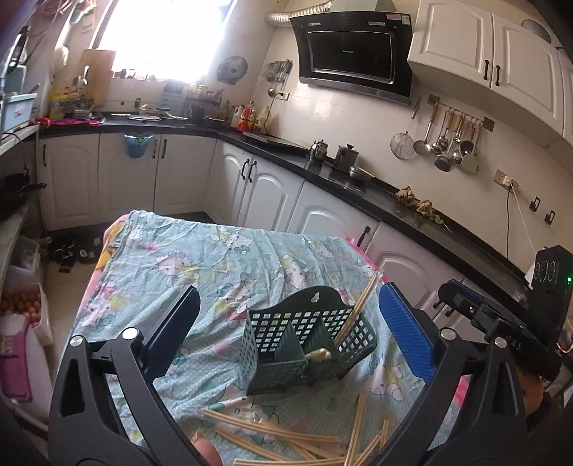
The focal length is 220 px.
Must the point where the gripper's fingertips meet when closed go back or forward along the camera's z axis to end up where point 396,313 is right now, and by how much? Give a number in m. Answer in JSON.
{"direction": "back", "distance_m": 0.037}

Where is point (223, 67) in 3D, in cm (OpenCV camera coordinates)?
(-56.5, -144.6, 153.8)

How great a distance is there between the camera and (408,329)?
81mm

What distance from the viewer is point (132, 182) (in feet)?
3.67

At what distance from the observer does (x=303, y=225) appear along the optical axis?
101.7cm

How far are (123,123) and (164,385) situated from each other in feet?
4.41

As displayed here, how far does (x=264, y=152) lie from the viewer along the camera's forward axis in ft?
3.61

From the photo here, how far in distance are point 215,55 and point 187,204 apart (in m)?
1.36

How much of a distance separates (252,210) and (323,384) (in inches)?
41.94

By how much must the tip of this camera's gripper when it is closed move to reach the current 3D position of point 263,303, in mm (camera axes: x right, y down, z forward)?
(-45, 116, 293)

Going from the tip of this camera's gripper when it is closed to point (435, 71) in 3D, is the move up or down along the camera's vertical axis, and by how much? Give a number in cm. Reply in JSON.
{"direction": "up", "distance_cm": 80.0}

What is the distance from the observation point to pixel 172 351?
75mm

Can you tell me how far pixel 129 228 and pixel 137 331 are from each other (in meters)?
0.52

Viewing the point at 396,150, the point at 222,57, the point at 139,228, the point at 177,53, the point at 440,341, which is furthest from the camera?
the point at 222,57

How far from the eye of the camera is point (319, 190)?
929 mm

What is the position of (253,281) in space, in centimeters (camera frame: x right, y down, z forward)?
(-7.2, 11.6, 47.4)

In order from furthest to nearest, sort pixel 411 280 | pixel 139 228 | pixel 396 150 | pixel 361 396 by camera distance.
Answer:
1. pixel 396 150
2. pixel 411 280
3. pixel 139 228
4. pixel 361 396

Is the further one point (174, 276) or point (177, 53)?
point (177, 53)

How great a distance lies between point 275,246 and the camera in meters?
0.63

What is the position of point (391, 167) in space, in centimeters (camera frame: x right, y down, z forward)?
(63.5, -36.8, 119.7)

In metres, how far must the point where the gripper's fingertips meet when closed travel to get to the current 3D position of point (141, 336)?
0.09

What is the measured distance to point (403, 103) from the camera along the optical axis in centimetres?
104.9

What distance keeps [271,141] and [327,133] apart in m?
0.48

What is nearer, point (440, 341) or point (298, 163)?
point (440, 341)

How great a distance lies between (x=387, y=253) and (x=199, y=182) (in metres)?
1.32

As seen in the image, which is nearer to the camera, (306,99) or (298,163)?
(298,163)

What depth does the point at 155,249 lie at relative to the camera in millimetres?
448
